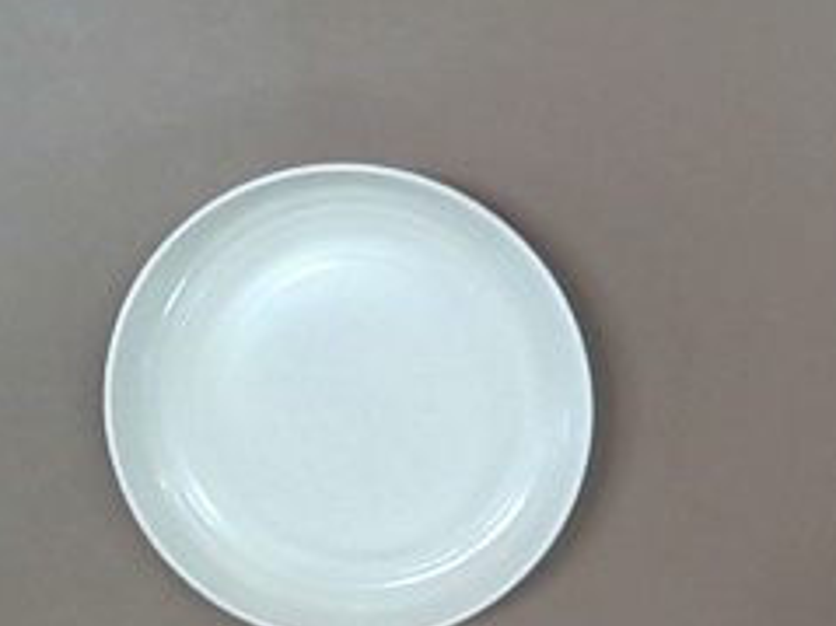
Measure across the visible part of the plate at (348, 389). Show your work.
Actual size ≈ 19.9 cm
Edge pixels: (106, 405), (592, 405)
Apparent size = 592 − 106 = 486 px
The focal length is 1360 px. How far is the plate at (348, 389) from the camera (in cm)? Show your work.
Distance = focal length × actual size ÷ apparent size = 1360 × 19.9 ÷ 486 = 55.7 cm
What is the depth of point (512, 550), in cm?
56.5
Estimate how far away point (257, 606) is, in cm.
57.2
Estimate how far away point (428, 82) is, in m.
0.553
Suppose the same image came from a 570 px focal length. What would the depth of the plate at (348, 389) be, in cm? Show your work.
Distance = focal length × actual size ÷ apparent size = 570 × 19.9 ÷ 486 = 23.3 cm
